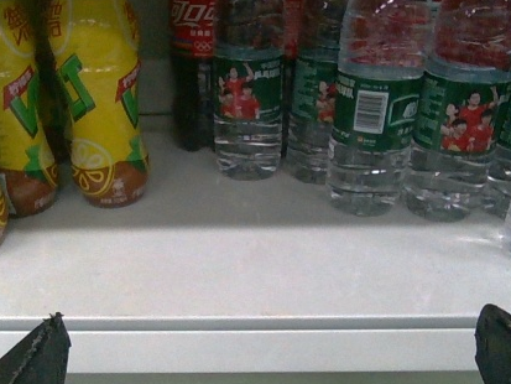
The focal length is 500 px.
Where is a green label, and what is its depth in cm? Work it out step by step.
Pixel: (376, 109)
Edges: (336, 109), (415, 115)
Size in pixels = √((415 - 336)² + (115 - 109)²) = 79 px
Physical size ≈ 5.9 cm
Distance = focal length × physical size / size in pixels = 500 × 5.9 / 79 = 37.3 cm
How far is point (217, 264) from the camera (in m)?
0.364
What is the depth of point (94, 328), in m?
0.316
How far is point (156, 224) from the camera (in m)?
0.410
